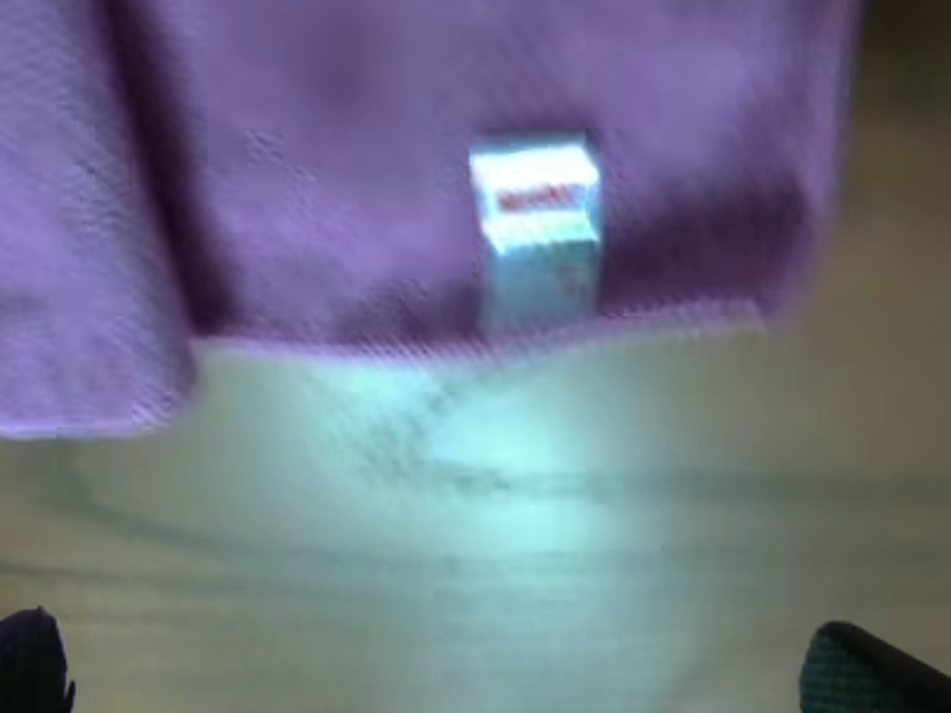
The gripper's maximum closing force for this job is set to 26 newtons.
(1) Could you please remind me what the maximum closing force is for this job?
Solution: The maximum closing force is 26 newtons.
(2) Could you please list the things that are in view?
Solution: A purple cloth, a small whitish tag with red marking, a wood-like surface and two dark gripper tips are in view.
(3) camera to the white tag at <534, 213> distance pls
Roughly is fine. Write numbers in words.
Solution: fourteen centimetres
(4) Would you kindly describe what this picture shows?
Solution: A blurry close-up shows a purple cloth with a small pale tag near its edge, lying on a light brown surface with a bright reflection, with dark gripper tips at the lower corners.
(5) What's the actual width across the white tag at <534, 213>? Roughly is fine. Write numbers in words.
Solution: two centimetres
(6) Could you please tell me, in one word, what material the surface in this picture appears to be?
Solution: Wood
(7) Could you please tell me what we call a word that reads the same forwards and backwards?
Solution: A palindrome
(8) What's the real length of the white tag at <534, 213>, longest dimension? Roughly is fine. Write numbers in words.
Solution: four centimetres
